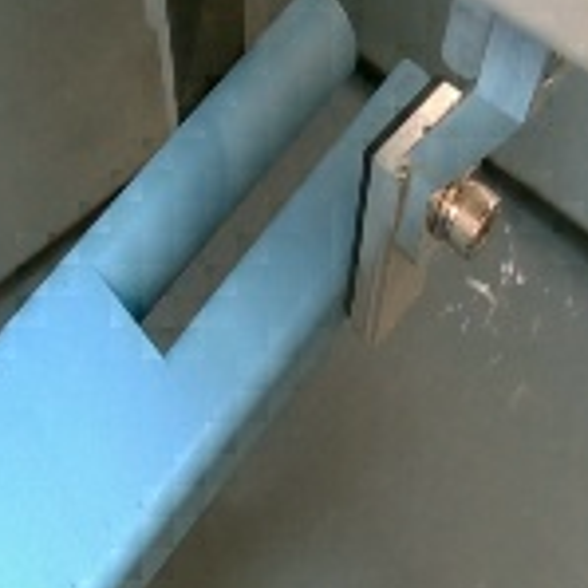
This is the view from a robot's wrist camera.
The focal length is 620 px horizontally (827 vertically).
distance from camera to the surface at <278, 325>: 13cm
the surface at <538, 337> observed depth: 25cm
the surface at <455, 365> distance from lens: 24cm
